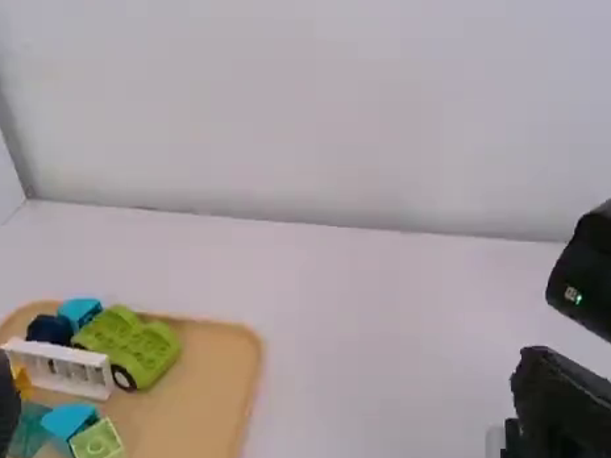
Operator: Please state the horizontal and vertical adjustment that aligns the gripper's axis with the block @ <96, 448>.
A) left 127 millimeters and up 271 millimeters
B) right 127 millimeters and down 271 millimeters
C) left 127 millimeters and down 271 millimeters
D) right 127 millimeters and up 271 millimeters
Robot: C
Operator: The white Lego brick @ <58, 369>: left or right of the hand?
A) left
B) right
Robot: A
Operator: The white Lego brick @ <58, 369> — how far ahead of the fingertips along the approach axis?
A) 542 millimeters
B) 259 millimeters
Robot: B
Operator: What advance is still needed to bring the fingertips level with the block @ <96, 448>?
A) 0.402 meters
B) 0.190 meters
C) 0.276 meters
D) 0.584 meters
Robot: B
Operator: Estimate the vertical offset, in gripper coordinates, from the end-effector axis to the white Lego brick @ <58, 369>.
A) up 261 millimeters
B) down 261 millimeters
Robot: B
